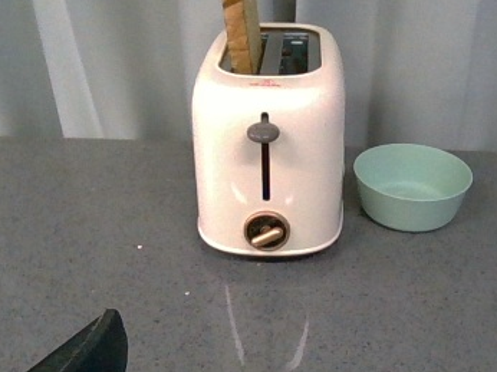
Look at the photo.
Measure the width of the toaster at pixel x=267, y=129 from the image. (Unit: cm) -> I'd estimate 12 cm.
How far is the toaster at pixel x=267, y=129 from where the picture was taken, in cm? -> About 43 cm from the camera.
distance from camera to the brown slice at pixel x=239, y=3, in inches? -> Depth: 19 in.
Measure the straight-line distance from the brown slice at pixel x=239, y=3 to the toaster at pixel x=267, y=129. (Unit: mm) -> Straight line: 126 mm.
